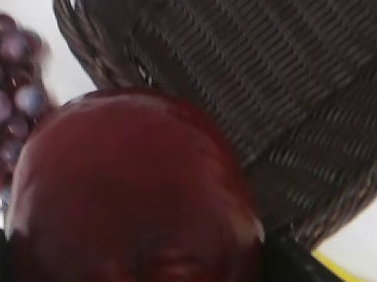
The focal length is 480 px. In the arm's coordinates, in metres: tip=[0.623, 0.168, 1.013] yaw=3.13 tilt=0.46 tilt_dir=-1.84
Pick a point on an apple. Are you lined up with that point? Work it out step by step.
Apple: pixel (134, 242)
Spot straight below the gripper: (133, 264)
Offset right in the picture ≈ -0.004 m
Offset up in the picture ≈ 0.009 m
Picture right, in the arm's axes = (cos(yaw), sin(yaw)) = (cos(3.13), sin(3.13)) = (-1.000, 0.012)
Picture up, in the arm's axes = (-sin(yaw), cos(yaw)) = (-0.012, -1.000)
Move = offset right × picture right + offset up × picture up = -0.004 × (-1.000, 0.012) + 0.009 × (-0.012, -1.000) = (0.004, -0.009) m
New position = tip + move = (0.623, 0.168) + (0.004, -0.009) = (0.627, 0.159) m
Length of the move = √(0.004² + (-0.009)²) = 0.010 m
Lined up (within 0.02 m)? 0.010 < 0.02, so yes
